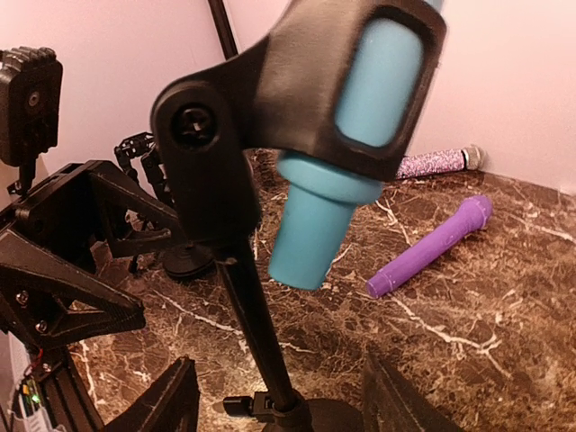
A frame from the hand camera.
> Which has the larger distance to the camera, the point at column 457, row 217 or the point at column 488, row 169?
the point at column 488, row 169
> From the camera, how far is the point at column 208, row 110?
2.6 inches
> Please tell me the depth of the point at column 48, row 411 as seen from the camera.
11.3 inches
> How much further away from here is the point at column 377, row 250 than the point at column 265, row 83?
13.9 inches
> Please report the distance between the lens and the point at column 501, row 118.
17.6 inches
